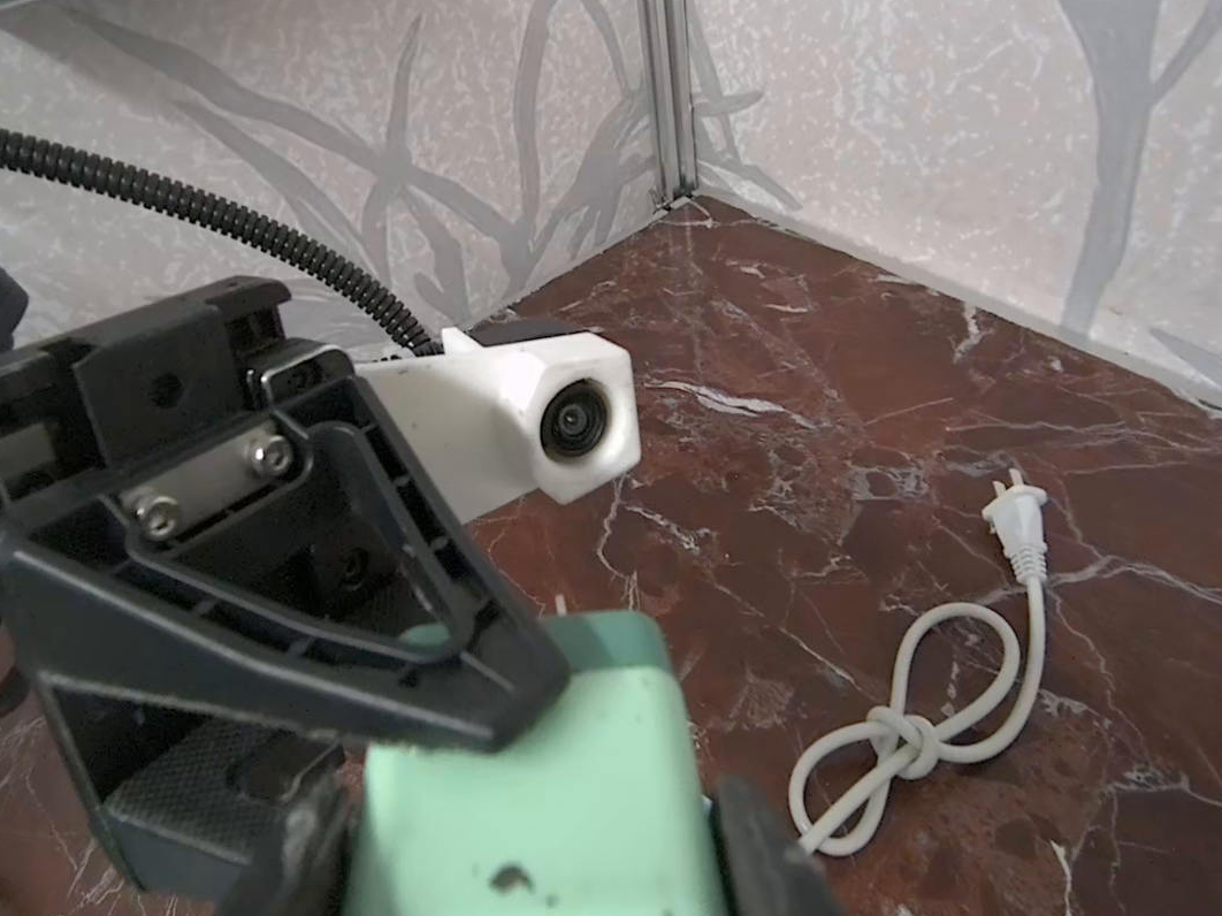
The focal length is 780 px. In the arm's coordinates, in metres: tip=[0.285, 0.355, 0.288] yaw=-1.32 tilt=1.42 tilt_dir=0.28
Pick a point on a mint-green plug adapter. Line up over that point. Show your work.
Mint-green plug adapter: pixel (518, 876)
Going straight down, the gripper lands at: (508, 810)
Offset right in the image ≈ 0.002 m
Offset up in the image ≈ -0.011 m
Image right, in the arm's axes = (cos(yaw), sin(yaw)) = (cos(-1.32), sin(-1.32)) = (0.248, -0.969)
Image up, in the arm's axes = (-sin(yaw), cos(yaw)) = (0.969, 0.248)
Move = offset right · image right + offset up · image up = 0.002 · (0.248, -0.969) + (-0.011) · (0.969, 0.248) = (-0.010, -0.005) m
New position = tip + move = (0.285, 0.355) + (-0.010, -0.005) = (0.275, 0.350) m
Length of the move = √((-0.010)² + (-0.005)²) = 0.011 m
Lined up already (within 0.02 m)? 0.011 < 0.02, so yes
